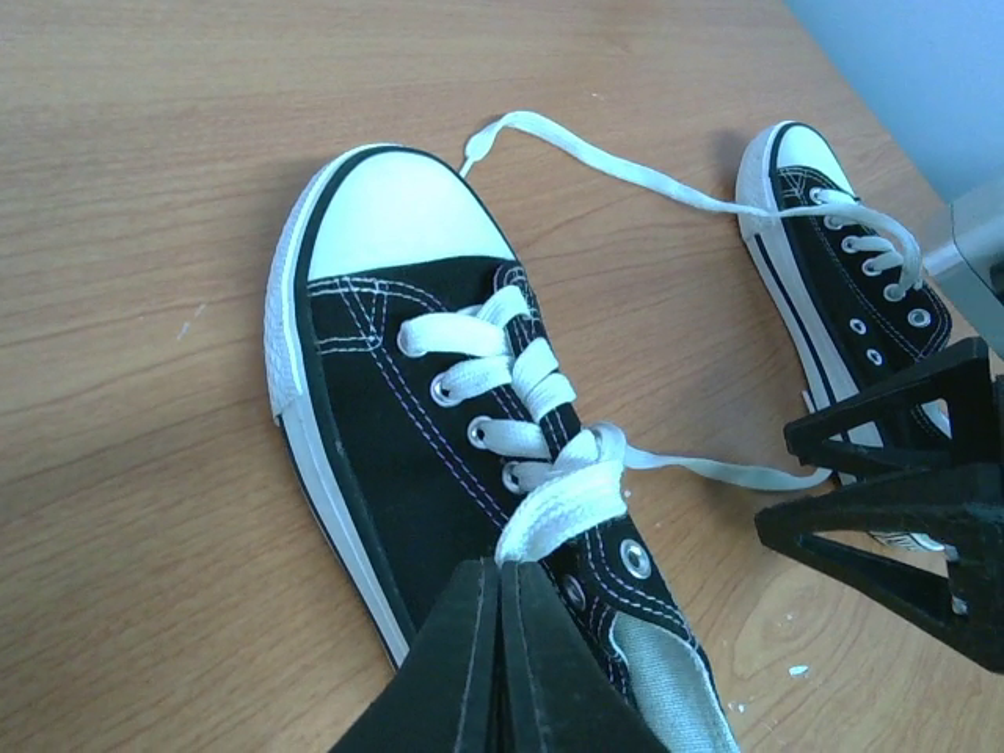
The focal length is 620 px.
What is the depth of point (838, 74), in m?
0.565
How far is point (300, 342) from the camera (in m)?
0.172
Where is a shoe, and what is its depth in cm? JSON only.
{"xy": [441, 447], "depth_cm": 17.2}
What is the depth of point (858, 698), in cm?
24.2
